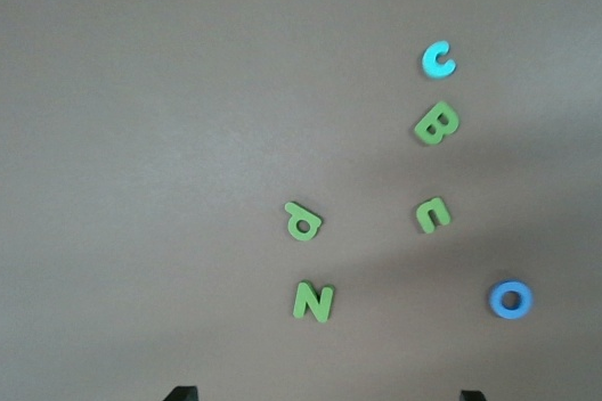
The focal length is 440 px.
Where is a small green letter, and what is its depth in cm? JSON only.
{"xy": [430, 129], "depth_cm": 35.2}
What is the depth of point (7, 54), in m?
0.344
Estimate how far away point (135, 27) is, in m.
0.340
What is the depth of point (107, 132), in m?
0.355
